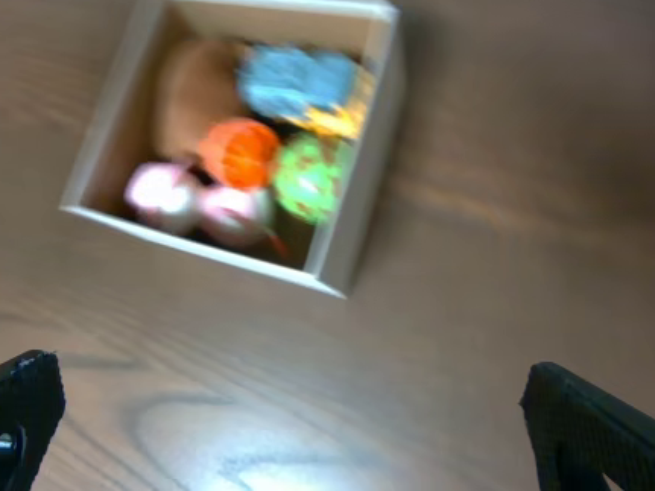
the orange ball near <240, 143> - width:
5.2 centimeters
real distance the orange ball near <240, 143> to the green ball near <309, 181>:
5.5 centimeters
